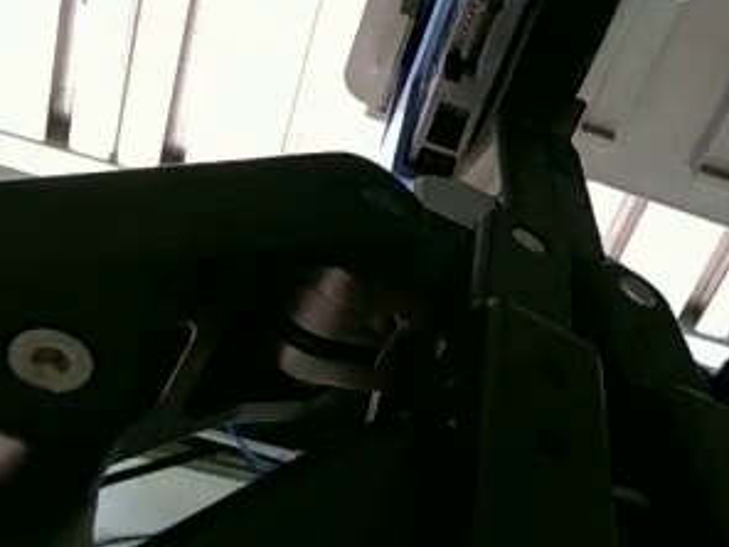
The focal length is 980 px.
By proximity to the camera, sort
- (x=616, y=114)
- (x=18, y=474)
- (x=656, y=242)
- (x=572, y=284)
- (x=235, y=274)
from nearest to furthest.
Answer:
1. (x=18, y=474)
2. (x=235, y=274)
3. (x=572, y=284)
4. (x=616, y=114)
5. (x=656, y=242)

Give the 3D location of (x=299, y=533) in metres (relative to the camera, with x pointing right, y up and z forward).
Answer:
(-0.005, -0.020, 0.076)

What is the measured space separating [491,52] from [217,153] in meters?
0.206

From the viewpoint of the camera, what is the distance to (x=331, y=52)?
319mm

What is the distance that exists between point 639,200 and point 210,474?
114.1 cm

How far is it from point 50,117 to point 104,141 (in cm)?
2.0

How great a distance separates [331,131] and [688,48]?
0.397 ft

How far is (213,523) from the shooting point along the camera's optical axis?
0.243ft

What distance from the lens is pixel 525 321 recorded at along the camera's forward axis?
10.0 cm

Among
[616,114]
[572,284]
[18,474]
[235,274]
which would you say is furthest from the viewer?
[616,114]

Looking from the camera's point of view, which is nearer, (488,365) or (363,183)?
(488,365)

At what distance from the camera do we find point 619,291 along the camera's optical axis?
0.405 ft

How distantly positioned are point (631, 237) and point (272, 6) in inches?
5.83

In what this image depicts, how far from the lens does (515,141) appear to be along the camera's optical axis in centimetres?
14.9

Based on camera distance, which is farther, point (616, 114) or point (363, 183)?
point (616, 114)

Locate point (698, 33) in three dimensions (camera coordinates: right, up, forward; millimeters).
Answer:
(103, 74, 290)

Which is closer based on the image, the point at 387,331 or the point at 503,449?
the point at 503,449

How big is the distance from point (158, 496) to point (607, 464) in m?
1.413

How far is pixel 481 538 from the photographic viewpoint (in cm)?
7.1

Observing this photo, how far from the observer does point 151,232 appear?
95 millimetres

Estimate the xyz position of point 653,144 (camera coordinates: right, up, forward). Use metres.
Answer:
(0.095, 0.043, 0.312)

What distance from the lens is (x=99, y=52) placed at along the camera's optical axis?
1.078 ft

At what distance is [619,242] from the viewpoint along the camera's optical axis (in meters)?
0.345
